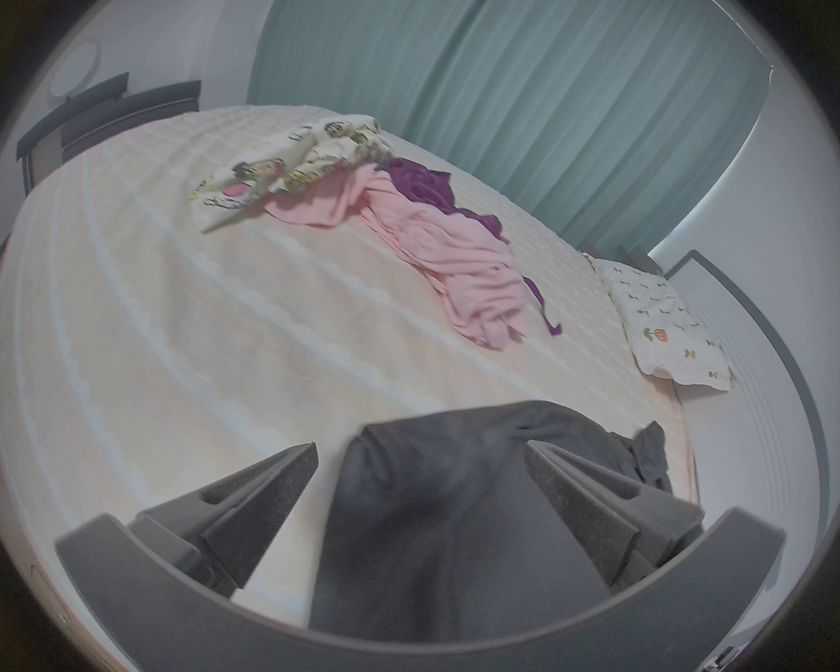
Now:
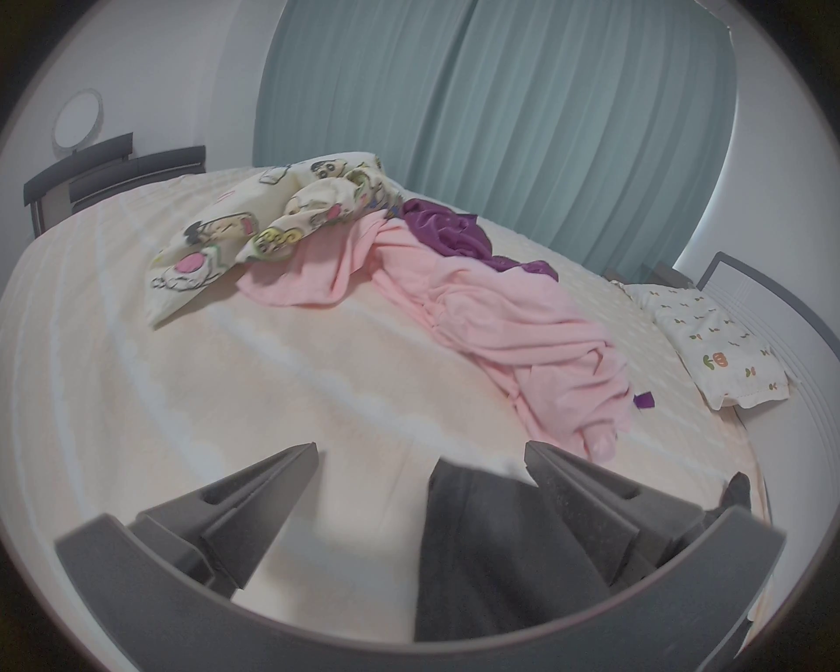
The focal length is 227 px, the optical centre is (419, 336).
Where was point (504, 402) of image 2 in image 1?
[437, 298]
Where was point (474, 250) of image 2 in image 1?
[436, 200]
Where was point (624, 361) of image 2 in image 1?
[518, 279]
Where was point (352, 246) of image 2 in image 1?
[349, 188]
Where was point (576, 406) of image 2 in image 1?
[476, 297]
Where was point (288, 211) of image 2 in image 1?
[307, 160]
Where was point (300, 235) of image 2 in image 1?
[315, 177]
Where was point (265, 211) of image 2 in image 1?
[291, 158]
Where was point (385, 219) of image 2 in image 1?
[375, 171]
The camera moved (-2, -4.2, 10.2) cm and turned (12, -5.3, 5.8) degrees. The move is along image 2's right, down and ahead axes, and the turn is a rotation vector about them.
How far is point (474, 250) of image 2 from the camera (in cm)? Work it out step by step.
Match in image 1: (436, 200)
Lens distortion: too large to triangulate
Depth ≈ 21.4 cm
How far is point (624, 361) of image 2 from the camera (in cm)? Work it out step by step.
Match in image 1: (518, 279)
Lens distortion: too large to triangulate
Depth ≈ 12.4 cm
